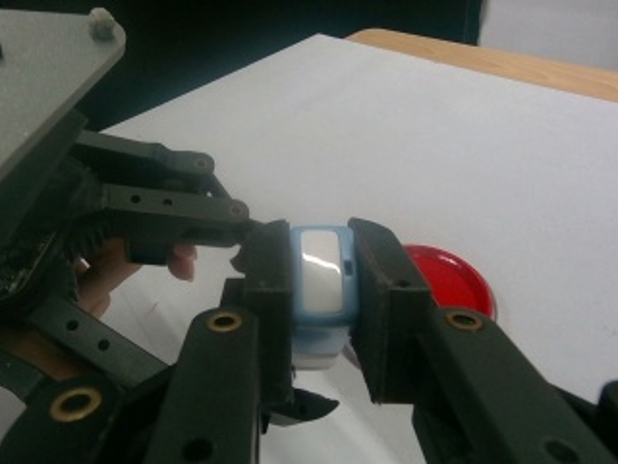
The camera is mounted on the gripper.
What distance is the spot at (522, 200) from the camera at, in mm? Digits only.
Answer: 284
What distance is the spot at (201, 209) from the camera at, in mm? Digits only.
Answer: 138
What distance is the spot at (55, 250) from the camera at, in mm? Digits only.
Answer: 114
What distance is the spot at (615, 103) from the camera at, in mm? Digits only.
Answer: 352
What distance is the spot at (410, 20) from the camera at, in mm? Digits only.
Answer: 1163
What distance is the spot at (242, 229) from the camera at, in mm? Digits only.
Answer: 144
